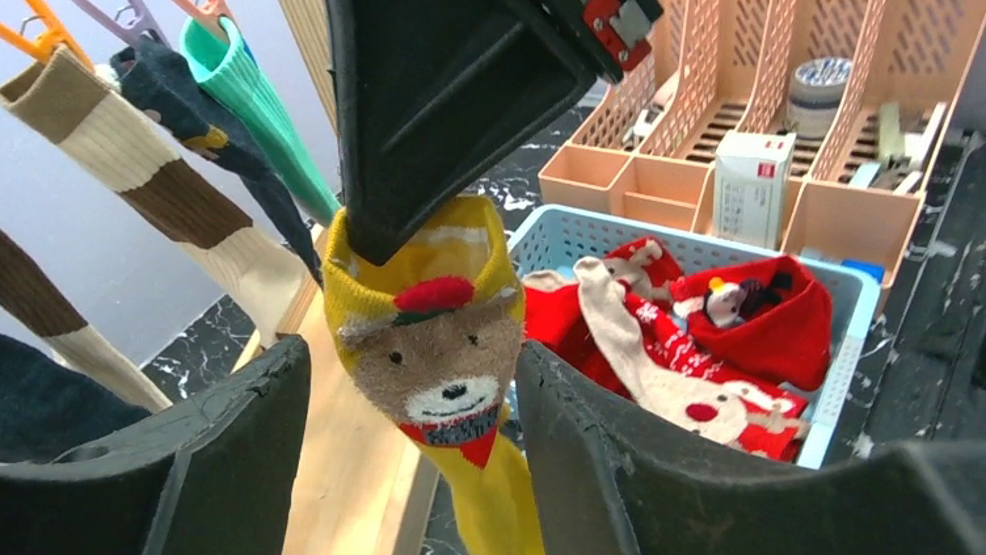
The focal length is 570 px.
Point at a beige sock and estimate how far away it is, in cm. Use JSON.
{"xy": [57, 96], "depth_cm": 27.3}
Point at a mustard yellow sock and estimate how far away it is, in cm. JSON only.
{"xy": [424, 312], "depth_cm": 15.0}
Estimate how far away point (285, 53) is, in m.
0.768
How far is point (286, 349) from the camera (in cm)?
12.8
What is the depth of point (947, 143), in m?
0.619
